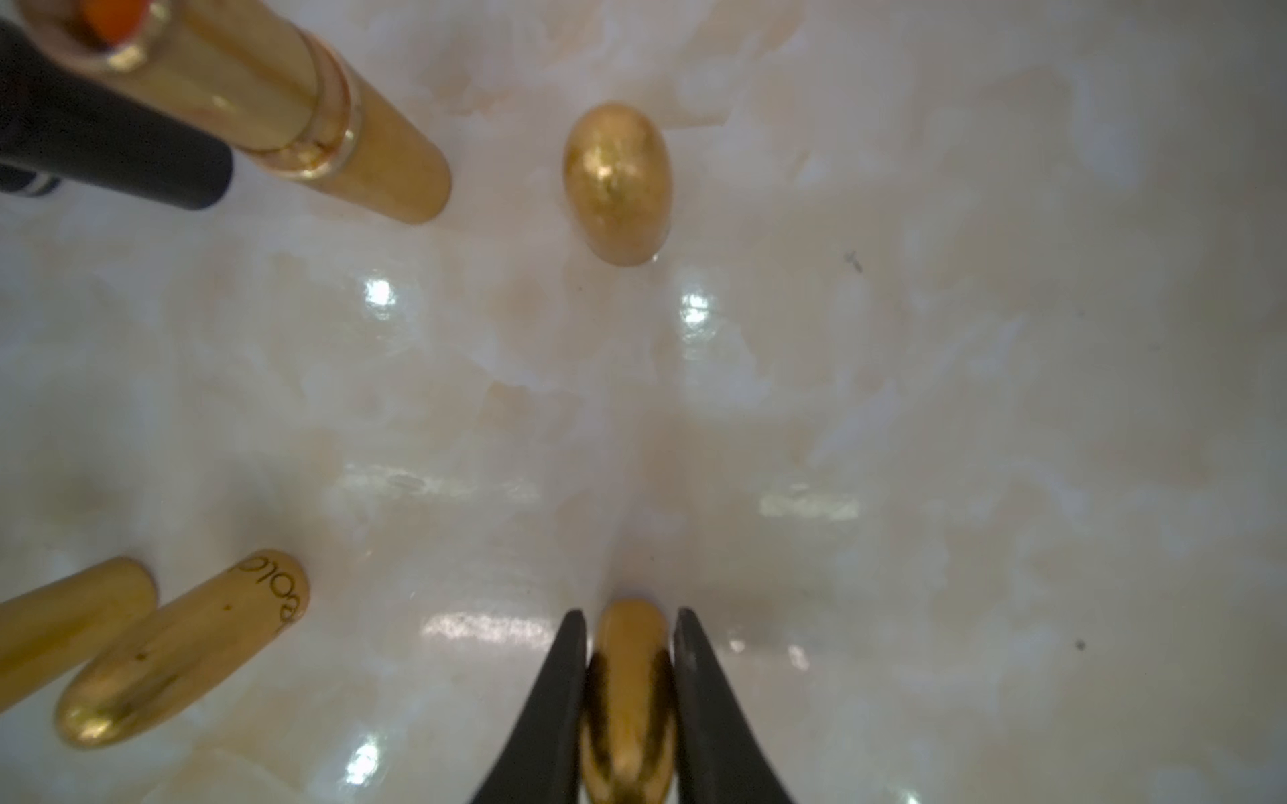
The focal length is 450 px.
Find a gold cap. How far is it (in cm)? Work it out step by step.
Pixel: (629, 695)
Endpoints: (588, 700), (673, 700)
Size in pixels = 673 - 588 = 85 px
Real size ≈ 1.5 cm
Distance from the camera = focal length * real size / size in pixels = 450 * 1.5 / 85 = 7.9 cm
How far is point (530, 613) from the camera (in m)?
0.108
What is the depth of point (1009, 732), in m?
0.106
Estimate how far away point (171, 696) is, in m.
0.082
